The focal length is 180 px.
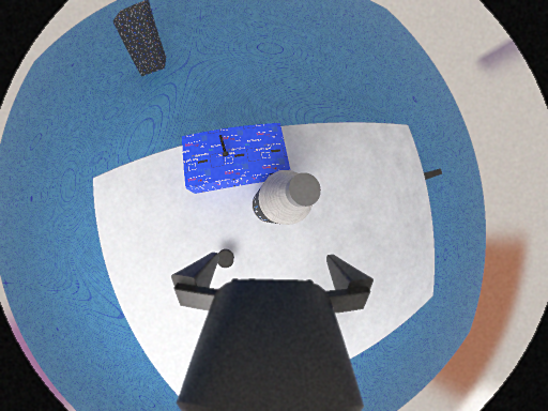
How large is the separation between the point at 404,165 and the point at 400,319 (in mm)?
482

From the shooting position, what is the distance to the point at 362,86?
1233mm

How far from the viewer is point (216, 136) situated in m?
0.26

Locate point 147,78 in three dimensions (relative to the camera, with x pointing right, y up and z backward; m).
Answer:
(-0.950, 0.950, -0.875)

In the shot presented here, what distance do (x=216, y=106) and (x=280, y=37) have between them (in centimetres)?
98.4

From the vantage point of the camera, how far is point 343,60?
1228mm

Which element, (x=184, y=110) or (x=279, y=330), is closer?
(x=279, y=330)

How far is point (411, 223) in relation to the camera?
0.41 m

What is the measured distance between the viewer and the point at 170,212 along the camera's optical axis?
0.30 m

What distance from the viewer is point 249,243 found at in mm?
325

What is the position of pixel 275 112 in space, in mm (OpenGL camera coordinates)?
(10, 586, -1041)

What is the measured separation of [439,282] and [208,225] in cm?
239.3

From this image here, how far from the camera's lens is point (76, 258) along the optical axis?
0.68 meters

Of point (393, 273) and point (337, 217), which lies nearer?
point (337, 217)

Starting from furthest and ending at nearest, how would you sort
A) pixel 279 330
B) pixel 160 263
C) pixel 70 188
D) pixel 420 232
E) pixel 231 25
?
pixel 231 25 → pixel 70 188 → pixel 420 232 → pixel 160 263 → pixel 279 330

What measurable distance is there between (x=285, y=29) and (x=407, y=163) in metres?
1.74

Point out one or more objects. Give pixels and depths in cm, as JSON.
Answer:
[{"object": "cap", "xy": [226, 258], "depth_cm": 29.5}, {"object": "box", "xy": [241, 161], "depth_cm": 26.9}, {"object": "bottle", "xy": [277, 201], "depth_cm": 18.3}, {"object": "bolt", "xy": [223, 146], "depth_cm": 25.8}]

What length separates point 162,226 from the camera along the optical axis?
0.29 m
